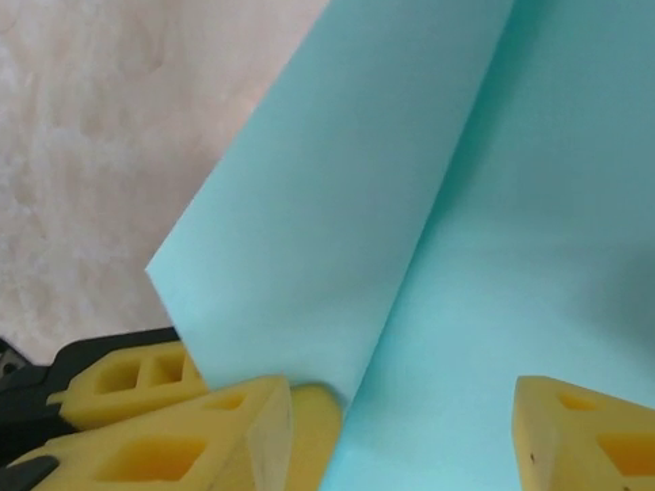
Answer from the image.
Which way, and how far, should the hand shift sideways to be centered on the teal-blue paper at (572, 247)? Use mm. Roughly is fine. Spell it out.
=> right: thirty-four millimetres
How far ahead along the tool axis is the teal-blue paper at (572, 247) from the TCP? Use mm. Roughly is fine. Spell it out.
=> twenty-four millimetres
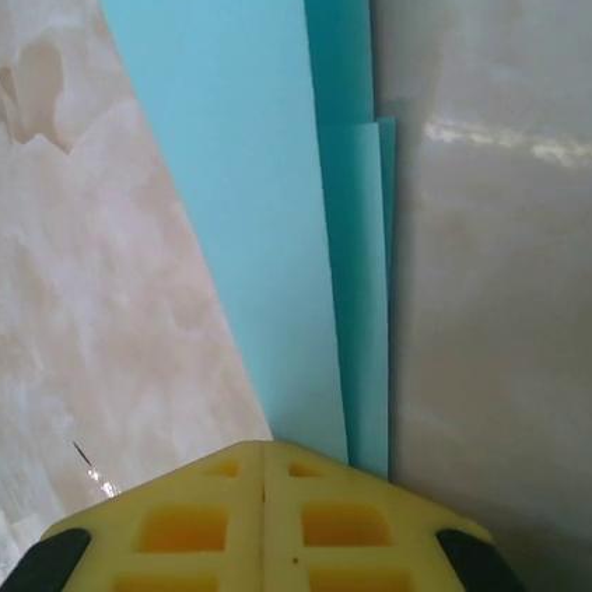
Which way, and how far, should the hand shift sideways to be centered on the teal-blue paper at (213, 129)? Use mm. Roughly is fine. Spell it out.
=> left: eight millimetres
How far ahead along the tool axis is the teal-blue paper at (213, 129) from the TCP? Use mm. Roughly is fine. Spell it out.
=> thirteen millimetres
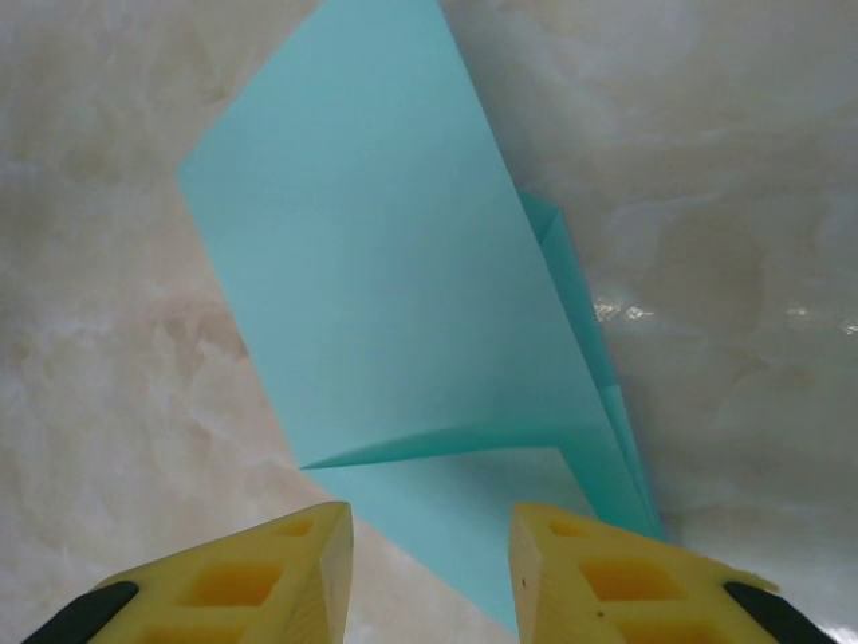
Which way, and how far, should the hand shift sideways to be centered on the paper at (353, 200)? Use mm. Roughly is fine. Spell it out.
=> left: eighteen millimetres
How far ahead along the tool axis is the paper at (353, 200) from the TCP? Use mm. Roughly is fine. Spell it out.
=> fifty-seven millimetres
